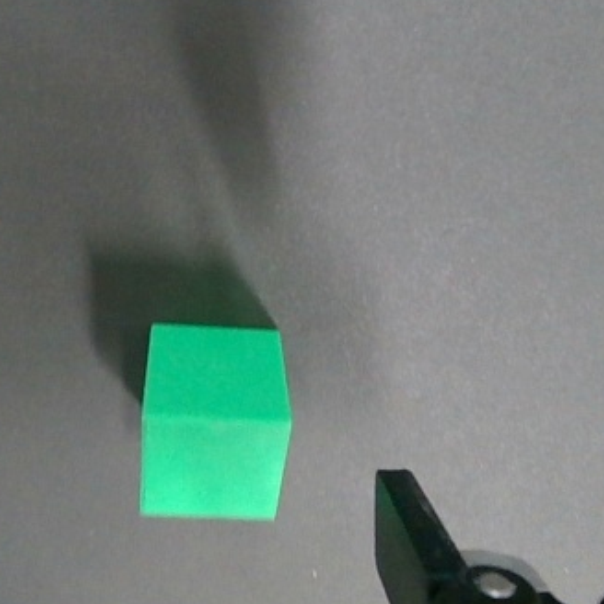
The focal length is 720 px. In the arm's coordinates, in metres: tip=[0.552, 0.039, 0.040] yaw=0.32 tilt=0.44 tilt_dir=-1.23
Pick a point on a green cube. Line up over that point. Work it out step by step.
Green cube: pixel (214, 393)
Where the gripper would land: (170, 476)
Error right in the picture ≈ 0.012 m
Error up in the picture ≈ 0.019 m
Picture right, in the arm's axes = (cos(yaw), sin(yaw)) = (cos(0.32), sin(0.32)) = (0.949, 0.315)
Picture up, in the arm's axes = (-sin(yaw), cos(yaw)) = (-0.315, 0.949)
Move = error right × picture right + error up × picture up = 0.012 × (0.949, 0.315) + 0.019 × (-0.315, 0.949) = (0.005, 0.022) m
Target = tip + move = (0.552, 0.039) + (0.005, 0.022) = (0.557, 0.061) m
Distance to move = √(0.005² + 0.022²) = 0.023 m
Lined up before moving (within 0.02 m)? 0.023 ≥ 0.02, so no
